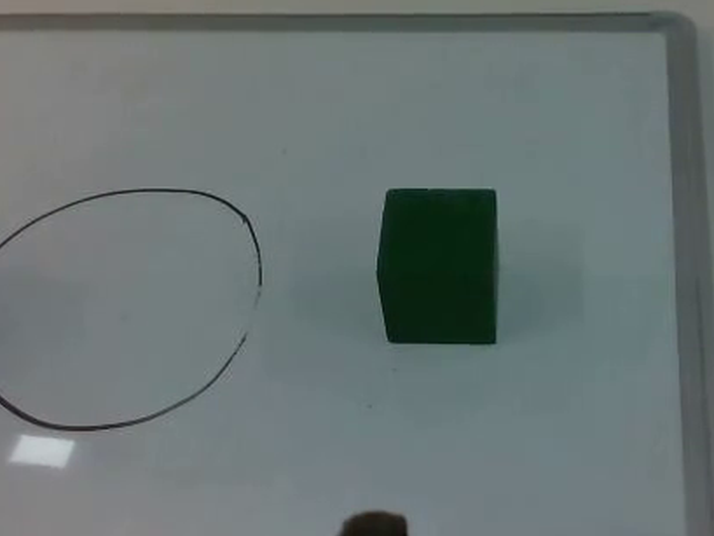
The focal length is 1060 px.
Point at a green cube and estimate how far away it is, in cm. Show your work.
Position in the image: (440, 266)
Edge pixels: (438, 189), (438, 343)
Apparent size = 343 - 189 = 154 px
Real size: about 6.7 cm
Depth = focal length * real size / apparent size = 1060 * 6.7 / 154 = 46.1 cm
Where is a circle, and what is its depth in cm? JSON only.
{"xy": [112, 306], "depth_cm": 49.9}
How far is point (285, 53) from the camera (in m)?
0.613
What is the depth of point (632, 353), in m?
0.458
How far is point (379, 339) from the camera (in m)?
0.473
